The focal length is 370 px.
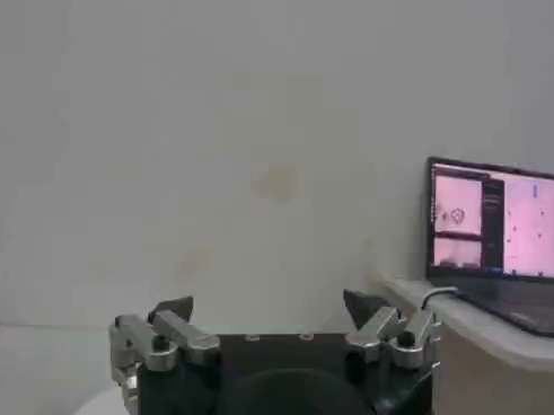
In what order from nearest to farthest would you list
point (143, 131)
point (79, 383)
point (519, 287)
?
1. point (79, 383)
2. point (143, 131)
3. point (519, 287)

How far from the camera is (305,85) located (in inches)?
28.37

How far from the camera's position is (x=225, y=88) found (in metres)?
0.69

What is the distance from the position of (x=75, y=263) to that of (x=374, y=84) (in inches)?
26.53

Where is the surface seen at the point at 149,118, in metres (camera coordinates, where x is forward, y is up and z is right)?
(0.665, 0.163, -0.235)

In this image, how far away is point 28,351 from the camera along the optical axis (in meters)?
0.57

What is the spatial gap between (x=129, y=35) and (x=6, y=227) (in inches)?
16.27

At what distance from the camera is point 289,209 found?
0.73 metres

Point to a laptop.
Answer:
(504,230)

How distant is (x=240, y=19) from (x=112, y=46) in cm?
24.0

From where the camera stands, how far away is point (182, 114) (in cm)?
67.6

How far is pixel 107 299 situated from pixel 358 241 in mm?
506

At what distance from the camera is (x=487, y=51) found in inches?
31.70

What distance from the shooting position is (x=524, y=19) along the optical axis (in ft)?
2.69

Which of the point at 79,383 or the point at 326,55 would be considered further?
the point at 326,55

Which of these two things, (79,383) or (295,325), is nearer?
(79,383)

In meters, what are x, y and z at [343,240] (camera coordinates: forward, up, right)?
(0.761, -0.068, 0.134)

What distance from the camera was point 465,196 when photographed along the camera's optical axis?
0.80 meters
